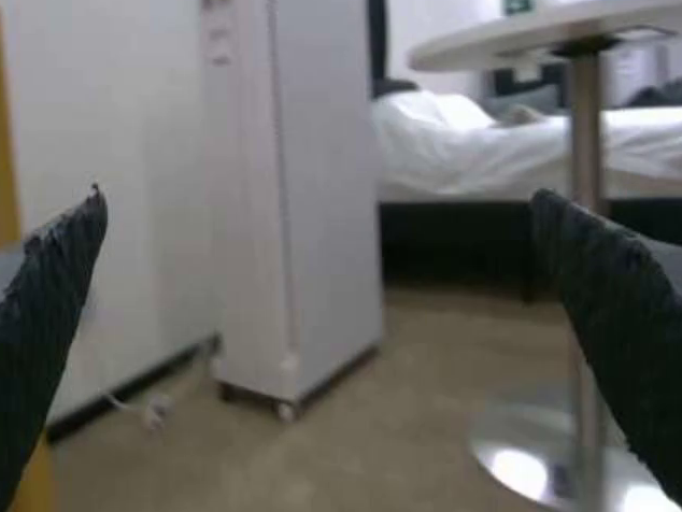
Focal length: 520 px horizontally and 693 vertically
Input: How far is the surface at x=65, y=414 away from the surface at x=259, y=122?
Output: Straight line: 0.84 metres.
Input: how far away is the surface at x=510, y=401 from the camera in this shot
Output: Its depth is about 1.43 metres.
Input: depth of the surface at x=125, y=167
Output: I'd estimate 1.55 metres.
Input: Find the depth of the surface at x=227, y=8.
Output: I'd say 1.32 metres.
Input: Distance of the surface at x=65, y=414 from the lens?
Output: 1.41 metres or so.
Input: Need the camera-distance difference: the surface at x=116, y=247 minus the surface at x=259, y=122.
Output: Just about 0.22 metres.
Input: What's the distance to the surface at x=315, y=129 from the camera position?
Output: 1.43 metres or so.
